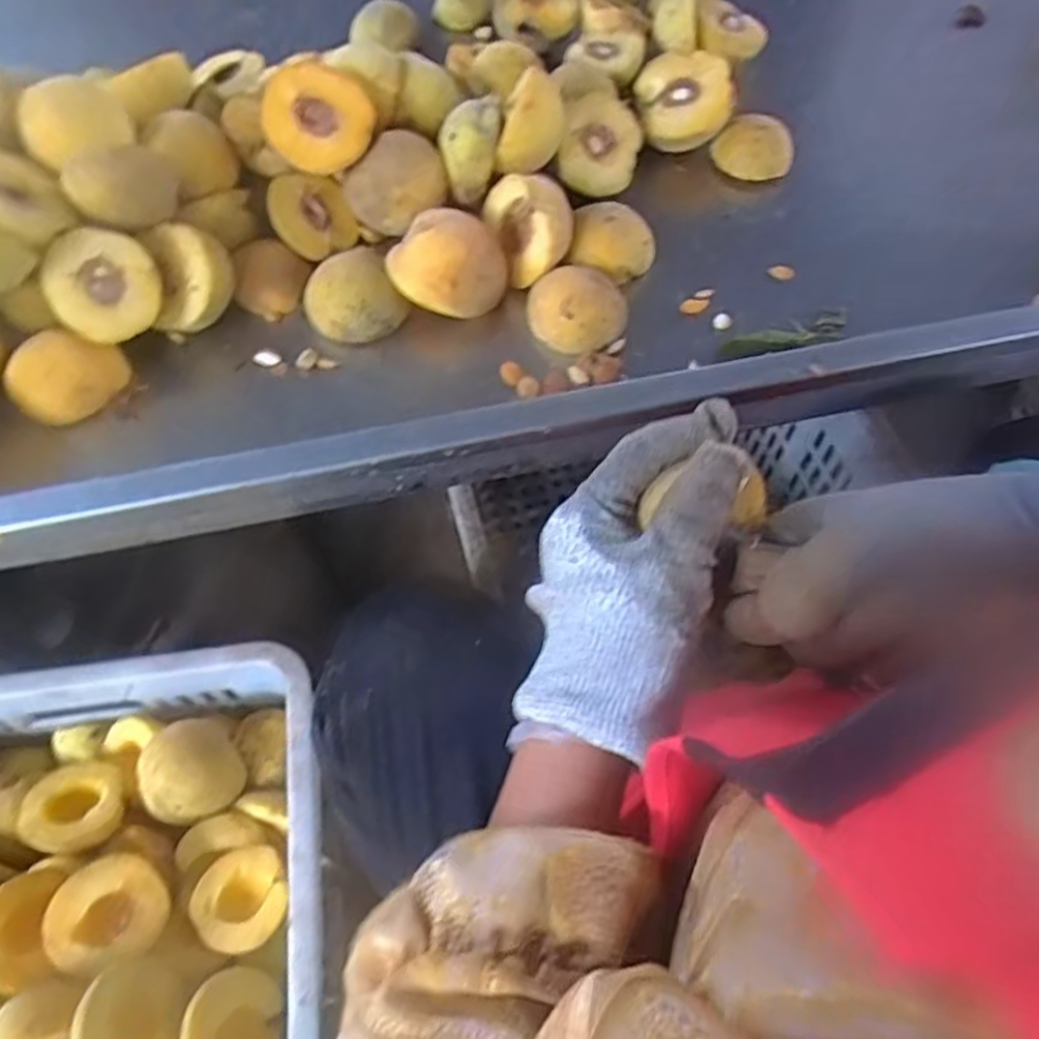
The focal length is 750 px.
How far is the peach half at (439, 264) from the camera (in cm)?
48.8
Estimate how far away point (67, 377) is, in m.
0.449
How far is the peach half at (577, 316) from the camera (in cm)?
49.4
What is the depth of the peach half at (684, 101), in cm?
58.7
